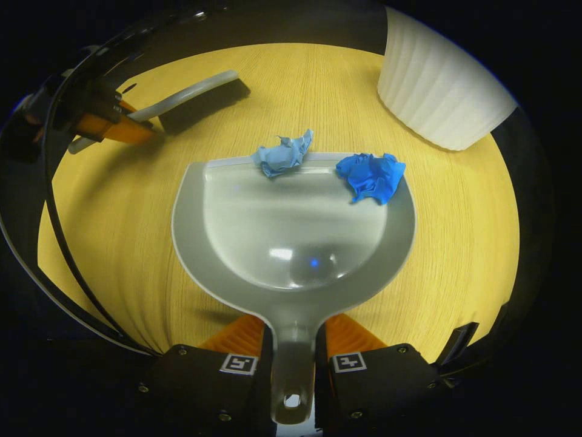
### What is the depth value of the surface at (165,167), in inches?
Looks like 7.0 inches.

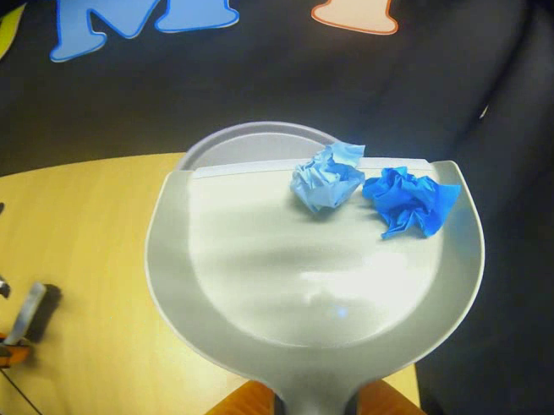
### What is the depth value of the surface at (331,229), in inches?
Looks like 6.1 inches.

